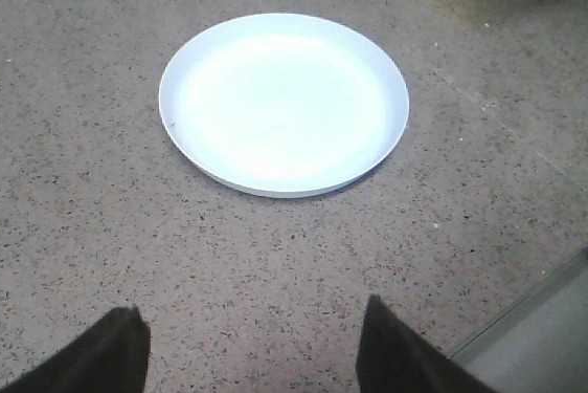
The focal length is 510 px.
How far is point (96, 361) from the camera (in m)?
0.09
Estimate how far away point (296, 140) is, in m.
0.38
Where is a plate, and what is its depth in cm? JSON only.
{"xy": [285, 105], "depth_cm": 39.4}
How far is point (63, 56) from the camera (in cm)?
42.7
